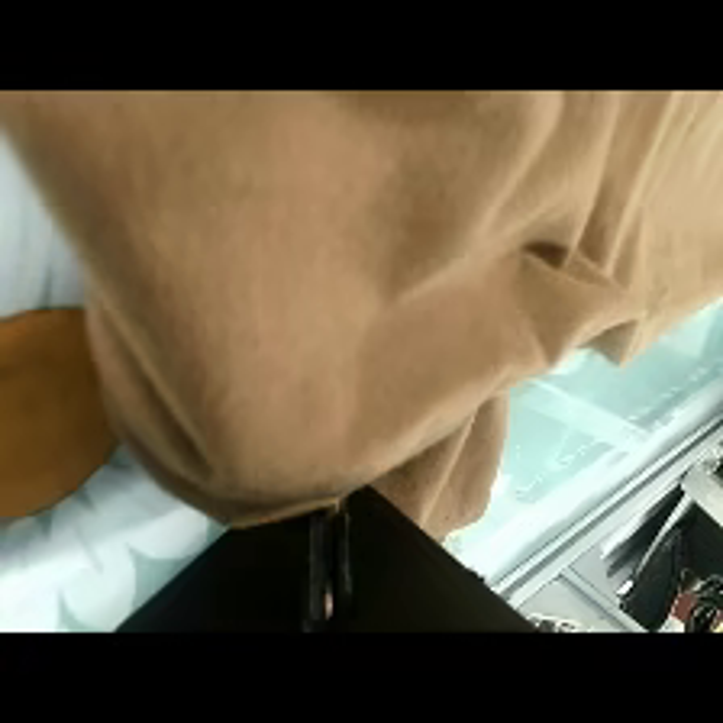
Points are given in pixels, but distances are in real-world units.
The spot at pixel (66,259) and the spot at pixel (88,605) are 2.9 inches apart.
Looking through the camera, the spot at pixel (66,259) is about 4.1 inches away.
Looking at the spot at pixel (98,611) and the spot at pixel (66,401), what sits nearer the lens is the spot at pixel (66,401).
